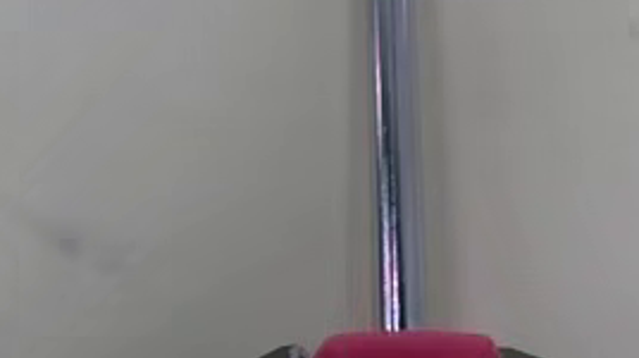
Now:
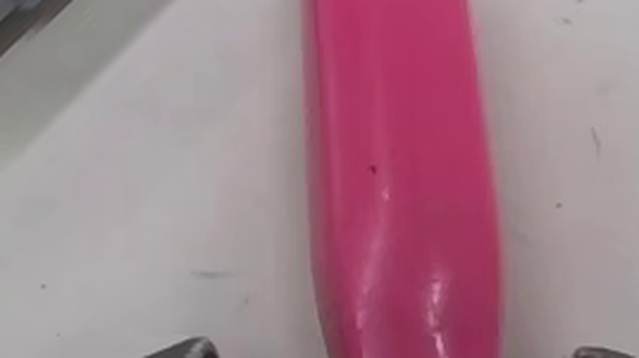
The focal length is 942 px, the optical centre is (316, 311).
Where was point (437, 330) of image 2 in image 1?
moved
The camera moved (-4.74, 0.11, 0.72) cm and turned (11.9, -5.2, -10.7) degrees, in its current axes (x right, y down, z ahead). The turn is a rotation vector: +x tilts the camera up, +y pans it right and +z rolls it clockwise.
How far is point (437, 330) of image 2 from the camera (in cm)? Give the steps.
In image 1: it moved, so can't triangulate
Estimated depth ≈ 9.2 cm
